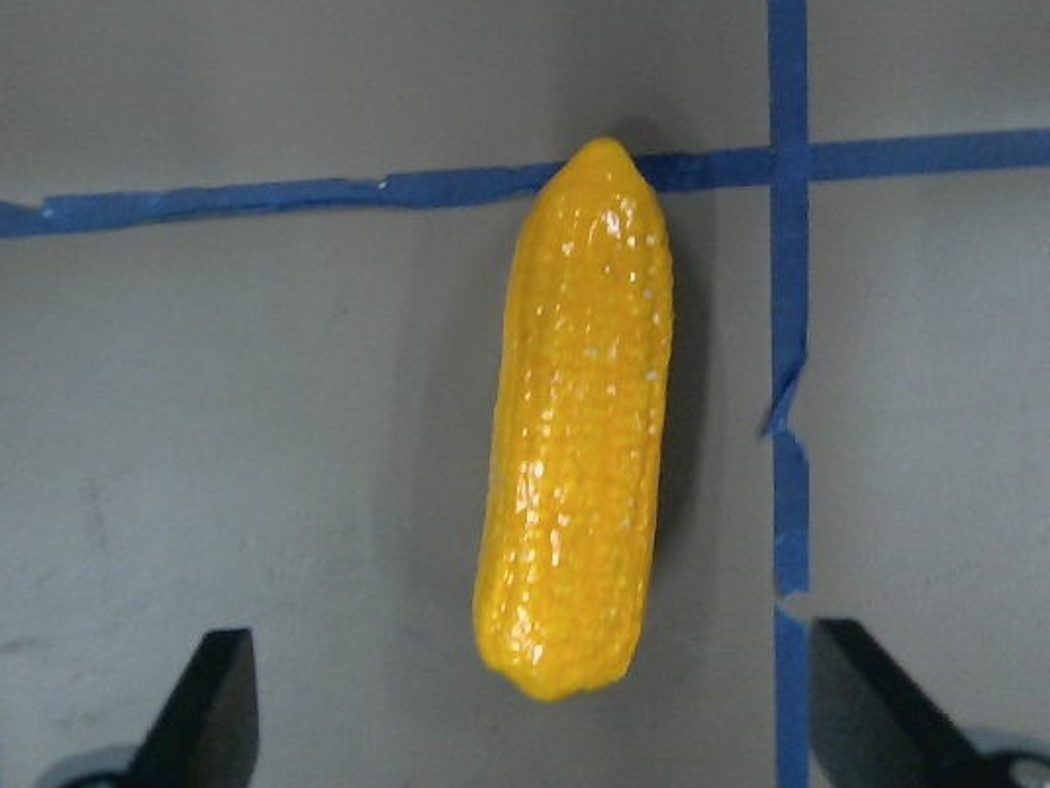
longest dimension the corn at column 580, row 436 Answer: approximately 13.2 cm
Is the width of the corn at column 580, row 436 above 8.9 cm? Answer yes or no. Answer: no
